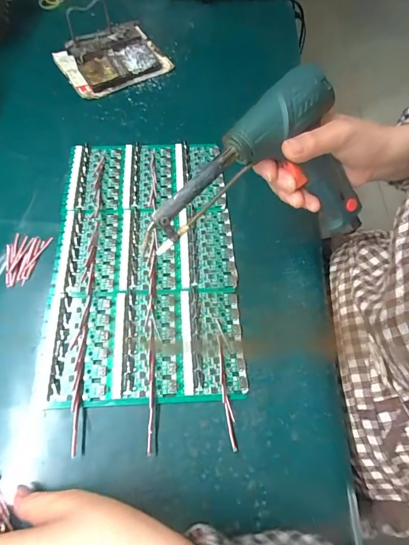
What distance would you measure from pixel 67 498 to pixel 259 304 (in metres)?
0.22

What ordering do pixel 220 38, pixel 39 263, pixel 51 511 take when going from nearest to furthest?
pixel 51 511 < pixel 39 263 < pixel 220 38

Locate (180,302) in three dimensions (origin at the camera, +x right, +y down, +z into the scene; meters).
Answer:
(-0.025, 0.028, 0.347)

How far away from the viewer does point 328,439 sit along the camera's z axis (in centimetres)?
30.7

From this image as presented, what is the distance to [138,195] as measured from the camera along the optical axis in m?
0.40

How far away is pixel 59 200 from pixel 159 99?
218 mm

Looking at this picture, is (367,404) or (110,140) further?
(110,140)

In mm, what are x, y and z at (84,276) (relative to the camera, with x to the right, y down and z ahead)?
(-125, 3, 350)

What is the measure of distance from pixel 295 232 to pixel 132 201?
190 millimetres

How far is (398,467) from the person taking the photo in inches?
13.20

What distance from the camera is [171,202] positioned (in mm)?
249

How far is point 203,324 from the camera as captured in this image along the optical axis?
341mm

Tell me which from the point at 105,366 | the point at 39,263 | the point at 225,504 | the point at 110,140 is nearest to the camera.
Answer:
the point at 225,504

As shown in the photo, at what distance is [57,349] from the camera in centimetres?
31.9

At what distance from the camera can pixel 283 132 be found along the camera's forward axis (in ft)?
0.84

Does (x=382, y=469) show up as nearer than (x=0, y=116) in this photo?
Yes

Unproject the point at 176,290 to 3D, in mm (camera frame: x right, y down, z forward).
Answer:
(-30, 17, 352)

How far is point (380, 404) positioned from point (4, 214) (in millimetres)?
438

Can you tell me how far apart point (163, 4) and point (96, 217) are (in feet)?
1.47

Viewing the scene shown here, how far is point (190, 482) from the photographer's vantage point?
288 millimetres

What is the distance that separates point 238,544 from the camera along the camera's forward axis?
0.829ft

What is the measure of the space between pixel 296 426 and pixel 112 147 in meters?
0.37
